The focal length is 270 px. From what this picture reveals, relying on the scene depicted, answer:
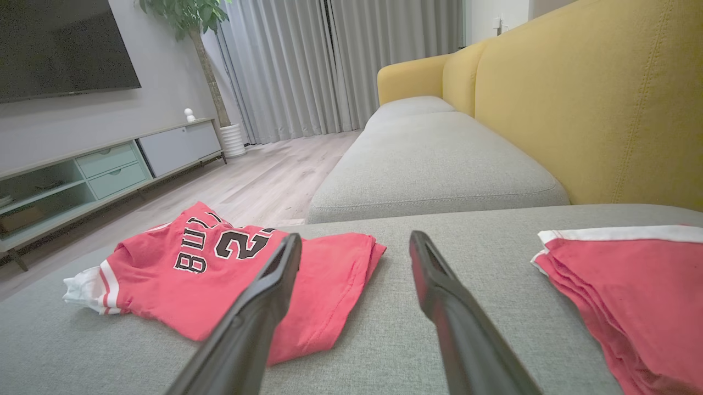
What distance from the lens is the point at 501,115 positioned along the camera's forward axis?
967mm

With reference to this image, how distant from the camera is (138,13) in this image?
7.811ft

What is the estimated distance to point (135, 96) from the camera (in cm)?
235.1

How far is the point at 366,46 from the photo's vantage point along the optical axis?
320.1cm

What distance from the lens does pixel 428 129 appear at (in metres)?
0.974

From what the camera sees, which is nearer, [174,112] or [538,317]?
[538,317]

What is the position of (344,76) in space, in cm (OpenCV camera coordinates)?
(-9.5, -179.7, 338.8)

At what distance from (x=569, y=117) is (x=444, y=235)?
1.485 ft

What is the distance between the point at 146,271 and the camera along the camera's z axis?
33.7 centimetres

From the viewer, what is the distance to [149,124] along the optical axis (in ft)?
8.080

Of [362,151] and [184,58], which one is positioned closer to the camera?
[362,151]

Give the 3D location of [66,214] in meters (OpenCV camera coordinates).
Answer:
(-1.747, -0.025, 1.581)

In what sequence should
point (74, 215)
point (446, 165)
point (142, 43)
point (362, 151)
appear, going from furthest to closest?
point (142, 43), point (74, 215), point (362, 151), point (446, 165)

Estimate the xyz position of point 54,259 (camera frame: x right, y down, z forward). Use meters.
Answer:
(-1.667, 0.227, 1.438)

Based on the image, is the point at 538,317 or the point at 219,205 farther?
the point at 219,205

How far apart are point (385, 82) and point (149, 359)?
278.7cm

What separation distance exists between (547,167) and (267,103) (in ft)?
12.354

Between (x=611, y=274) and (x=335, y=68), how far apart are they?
3.746 meters

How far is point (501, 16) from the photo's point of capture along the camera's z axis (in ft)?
5.696

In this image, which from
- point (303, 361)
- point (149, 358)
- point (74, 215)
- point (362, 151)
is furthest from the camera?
point (74, 215)

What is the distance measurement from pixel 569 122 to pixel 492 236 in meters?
0.420

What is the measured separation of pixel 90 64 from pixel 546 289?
2.990 m

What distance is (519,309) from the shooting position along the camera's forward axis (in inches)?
8.41
